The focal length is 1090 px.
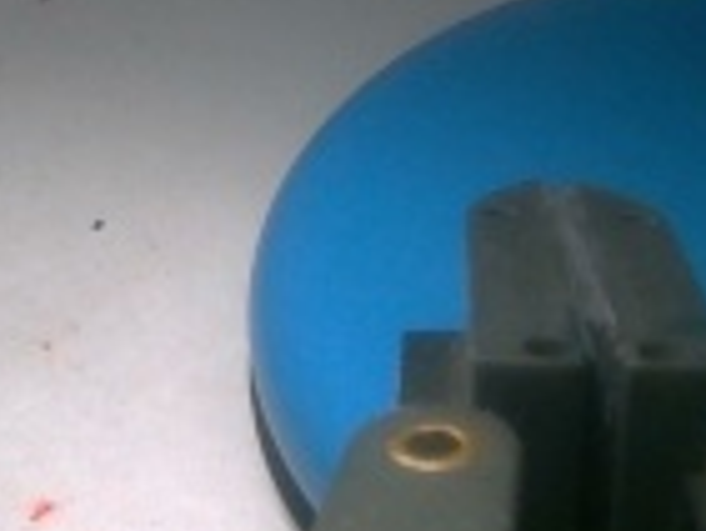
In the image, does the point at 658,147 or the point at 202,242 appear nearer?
the point at 658,147

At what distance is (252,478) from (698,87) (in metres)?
0.09

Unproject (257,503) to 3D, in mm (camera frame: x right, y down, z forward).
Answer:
(-13, 34, 157)

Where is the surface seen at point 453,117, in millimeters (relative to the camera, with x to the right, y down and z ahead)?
(16, -23, 169)

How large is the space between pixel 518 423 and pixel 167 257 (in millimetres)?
129

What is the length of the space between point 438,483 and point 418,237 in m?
0.09

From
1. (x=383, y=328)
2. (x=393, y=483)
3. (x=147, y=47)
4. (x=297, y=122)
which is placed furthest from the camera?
(x=147, y=47)

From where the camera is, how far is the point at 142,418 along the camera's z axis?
0.17 meters

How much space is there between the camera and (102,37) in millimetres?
259

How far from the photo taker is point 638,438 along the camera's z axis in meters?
0.07

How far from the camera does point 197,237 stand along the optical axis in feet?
0.66

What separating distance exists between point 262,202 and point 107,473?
0.06m

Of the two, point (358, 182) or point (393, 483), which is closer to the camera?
point (393, 483)

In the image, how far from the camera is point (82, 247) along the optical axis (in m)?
0.20

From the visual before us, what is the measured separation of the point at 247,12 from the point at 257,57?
0.75 inches

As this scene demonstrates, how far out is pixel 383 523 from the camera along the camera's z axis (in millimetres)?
63

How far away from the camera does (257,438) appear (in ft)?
0.54

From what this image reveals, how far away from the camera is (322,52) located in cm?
23.9

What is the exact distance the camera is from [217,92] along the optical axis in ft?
0.77

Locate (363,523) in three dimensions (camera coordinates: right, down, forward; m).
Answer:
(0.001, 0.015, 0.063)

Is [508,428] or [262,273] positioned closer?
[508,428]

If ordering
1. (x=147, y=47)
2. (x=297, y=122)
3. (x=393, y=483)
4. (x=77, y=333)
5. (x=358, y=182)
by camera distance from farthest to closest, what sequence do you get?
(x=147, y=47), (x=297, y=122), (x=77, y=333), (x=358, y=182), (x=393, y=483)

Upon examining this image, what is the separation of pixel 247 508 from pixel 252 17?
0.440ft
